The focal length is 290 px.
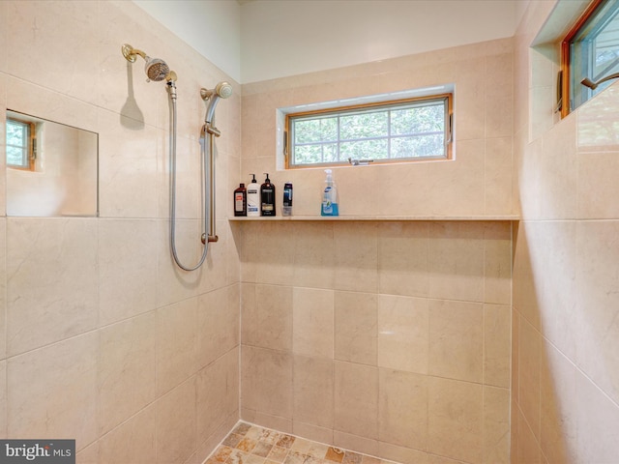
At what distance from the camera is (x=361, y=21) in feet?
5.23

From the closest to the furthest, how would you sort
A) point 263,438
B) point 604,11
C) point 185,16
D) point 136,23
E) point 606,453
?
point 606,453
point 604,11
point 136,23
point 185,16
point 263,438

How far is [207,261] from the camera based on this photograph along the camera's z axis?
5.23 feet

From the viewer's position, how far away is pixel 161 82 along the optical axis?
4.21 ft

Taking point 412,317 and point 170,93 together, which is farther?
point 412,317

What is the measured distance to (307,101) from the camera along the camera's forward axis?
1.70m

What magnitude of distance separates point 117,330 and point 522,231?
5.61ft

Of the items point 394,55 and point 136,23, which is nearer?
point 136,23

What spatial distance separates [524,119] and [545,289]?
0.71 m

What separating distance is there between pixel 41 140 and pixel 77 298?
516 mm

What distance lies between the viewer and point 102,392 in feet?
3.50

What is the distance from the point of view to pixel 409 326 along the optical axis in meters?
1.55

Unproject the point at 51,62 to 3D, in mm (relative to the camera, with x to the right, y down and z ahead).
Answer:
(-808, -532, 911)

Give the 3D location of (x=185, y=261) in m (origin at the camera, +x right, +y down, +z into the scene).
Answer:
(-0.62, 0.15, 1.44)

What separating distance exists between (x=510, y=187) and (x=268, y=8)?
5.65 feet

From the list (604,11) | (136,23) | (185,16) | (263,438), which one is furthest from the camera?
(263,438)

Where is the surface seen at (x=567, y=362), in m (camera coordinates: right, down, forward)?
(0.77, 0.39, 0.87)

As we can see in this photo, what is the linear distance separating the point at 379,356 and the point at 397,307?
0.29 m

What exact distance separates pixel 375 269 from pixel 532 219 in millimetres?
729

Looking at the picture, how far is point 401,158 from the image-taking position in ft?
5.35

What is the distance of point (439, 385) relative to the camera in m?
1.50

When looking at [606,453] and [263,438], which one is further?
[263,438]

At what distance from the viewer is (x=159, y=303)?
1300 millimetres
